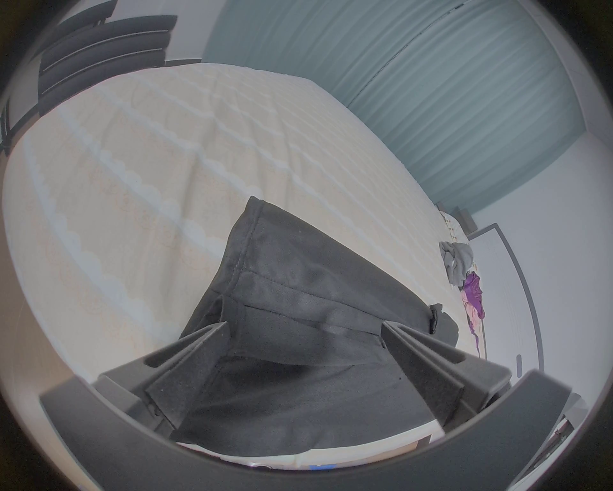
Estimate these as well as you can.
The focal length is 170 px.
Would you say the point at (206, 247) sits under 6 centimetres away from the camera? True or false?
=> false
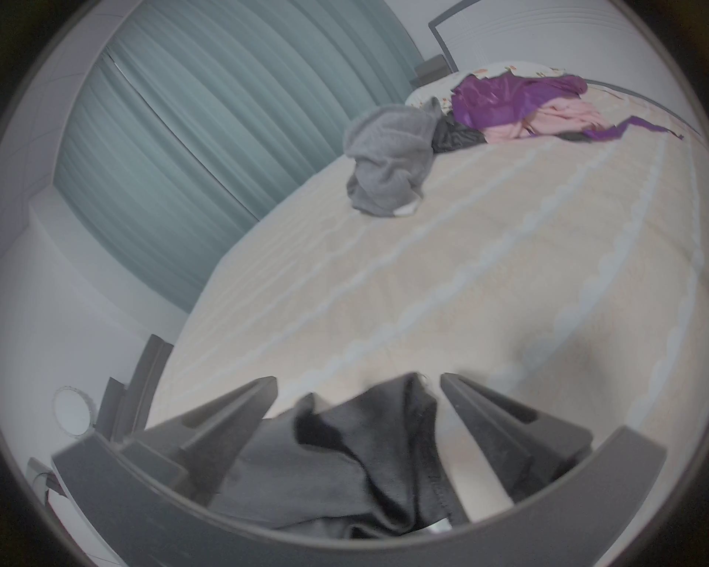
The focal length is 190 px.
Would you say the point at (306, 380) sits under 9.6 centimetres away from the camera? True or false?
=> false
